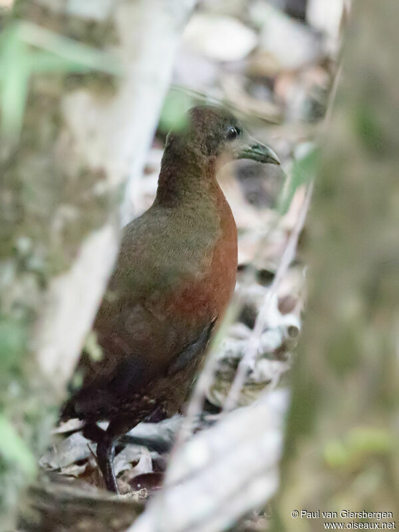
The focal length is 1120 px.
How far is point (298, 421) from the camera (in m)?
0.37
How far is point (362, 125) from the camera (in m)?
0.37
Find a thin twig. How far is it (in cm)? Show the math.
Position in the image: (266, 304)
Endpoints: (227, 410), (312, 183)
Size in the image = sqrt((312 - 227)^2 + (410 - 183)^2) = 242 px
True size ≈ 11.9 cm
Distance from the camera = focal length * true size / size in the image = 1120 * 11.9 / 242 = 55.1 cm
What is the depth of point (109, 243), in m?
0.48
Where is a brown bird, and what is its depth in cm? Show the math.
Position in the image: (165, 286)
Endpoints: (107, 486), (227, 111)
Size in the image = sqrt((227 - 107)^2 + (486 - 111)^2) = 394 px
True size ≈ 23.0 cm
Distance from the camera = focal length * true size / size in the image = 1120 * 23.0 / 394 = 65.4 cm
